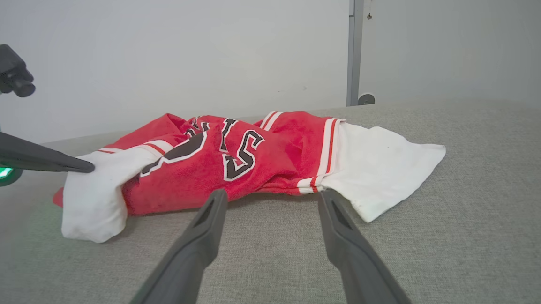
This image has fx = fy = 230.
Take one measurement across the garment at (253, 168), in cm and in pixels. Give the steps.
Physical size ~ 36.7 cm
Edge pixels: (65, 183), (444, 154)
Size in pixels = sqrt((444 - 65)**2 + (183 - 154)**2) = 380 px
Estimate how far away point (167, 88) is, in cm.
60.0
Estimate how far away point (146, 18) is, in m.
0.493
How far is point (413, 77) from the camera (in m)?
0.587
